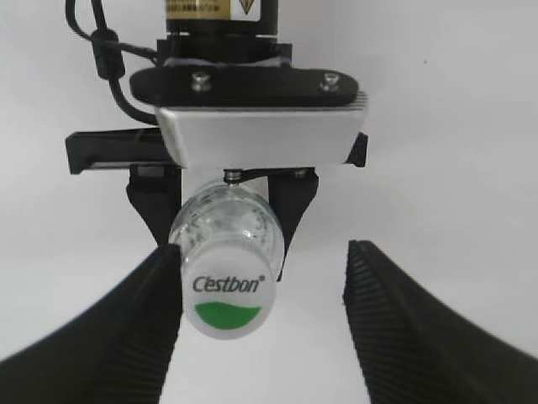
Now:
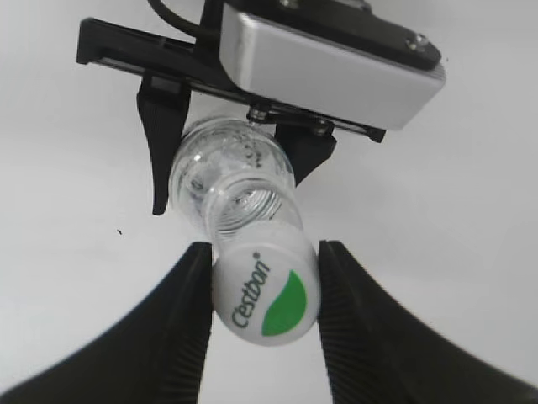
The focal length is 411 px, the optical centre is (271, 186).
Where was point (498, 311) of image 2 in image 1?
out of view
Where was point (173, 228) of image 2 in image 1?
hidden
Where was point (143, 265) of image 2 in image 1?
[187, 335]
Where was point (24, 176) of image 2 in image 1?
[65, 279]
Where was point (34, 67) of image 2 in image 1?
[51, 183]
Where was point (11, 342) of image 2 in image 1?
out of view
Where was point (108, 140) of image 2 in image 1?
[128, 227]
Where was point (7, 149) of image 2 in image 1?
[45, 260]
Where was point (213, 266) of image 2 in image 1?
on the gripper
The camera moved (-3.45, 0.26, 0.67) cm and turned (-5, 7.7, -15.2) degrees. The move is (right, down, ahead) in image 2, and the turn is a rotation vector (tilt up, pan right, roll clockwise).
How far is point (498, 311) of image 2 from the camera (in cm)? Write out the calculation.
In image 1: out of view, so can't triangulate
Estimated depth ~ 34.7 cm
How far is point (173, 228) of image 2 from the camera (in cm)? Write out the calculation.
In image 1: hidden, so can't triangulate
Estimated depth ~ 29.3 cm
